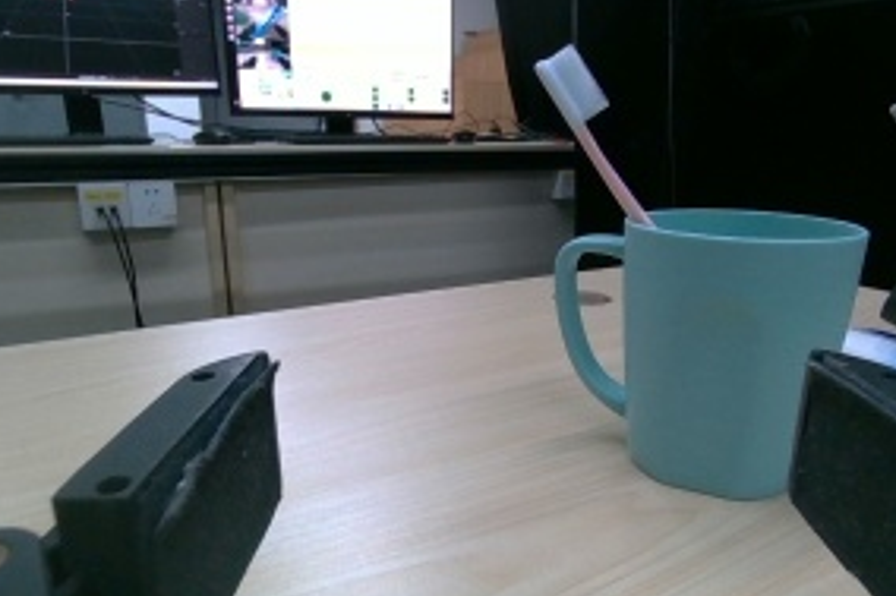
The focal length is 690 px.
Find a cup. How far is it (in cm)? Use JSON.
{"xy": [742, 275], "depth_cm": 22.8}
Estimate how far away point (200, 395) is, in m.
0.09
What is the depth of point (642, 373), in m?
0.27
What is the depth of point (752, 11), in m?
1.26
